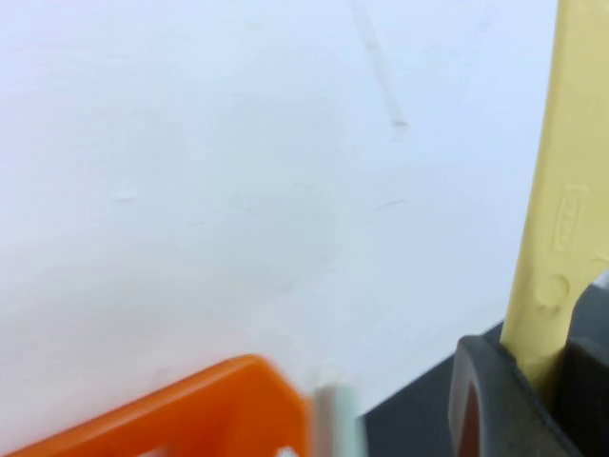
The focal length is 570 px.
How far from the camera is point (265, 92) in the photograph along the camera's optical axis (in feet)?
0.75

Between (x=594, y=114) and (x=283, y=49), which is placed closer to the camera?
(x=594, y=114)

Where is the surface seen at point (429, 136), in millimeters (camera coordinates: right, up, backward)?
(71, 55, -319)

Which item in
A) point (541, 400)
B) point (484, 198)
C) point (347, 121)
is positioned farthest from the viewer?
point (484, 198)

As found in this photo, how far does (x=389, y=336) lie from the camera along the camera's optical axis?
1.394 ft

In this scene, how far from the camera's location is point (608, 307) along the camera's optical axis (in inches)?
27.79

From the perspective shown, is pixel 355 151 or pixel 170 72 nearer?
pixel 170 72

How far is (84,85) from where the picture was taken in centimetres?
17.7

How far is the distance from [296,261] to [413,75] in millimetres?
108

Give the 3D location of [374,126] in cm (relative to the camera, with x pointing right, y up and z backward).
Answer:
(3.6, 5.4, -28.1)

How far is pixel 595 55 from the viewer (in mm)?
93

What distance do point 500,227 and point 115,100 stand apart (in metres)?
0.35

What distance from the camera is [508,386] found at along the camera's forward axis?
91mm

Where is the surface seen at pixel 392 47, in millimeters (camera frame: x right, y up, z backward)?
(41, 86, -262)

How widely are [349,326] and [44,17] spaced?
26.4 centimetres

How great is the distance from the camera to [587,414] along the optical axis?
0.10 m

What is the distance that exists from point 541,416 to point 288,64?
0.18 m

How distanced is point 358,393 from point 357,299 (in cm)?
10.6

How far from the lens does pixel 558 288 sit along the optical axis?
10.3 centimetres

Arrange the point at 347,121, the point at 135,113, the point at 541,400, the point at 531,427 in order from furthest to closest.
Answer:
the point at 347,121, the point at 135,113, the point at 541,400, the point at 531,427

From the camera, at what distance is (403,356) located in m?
0.46

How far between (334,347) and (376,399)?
0.374 feet

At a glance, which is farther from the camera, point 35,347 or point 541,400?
point 35,347
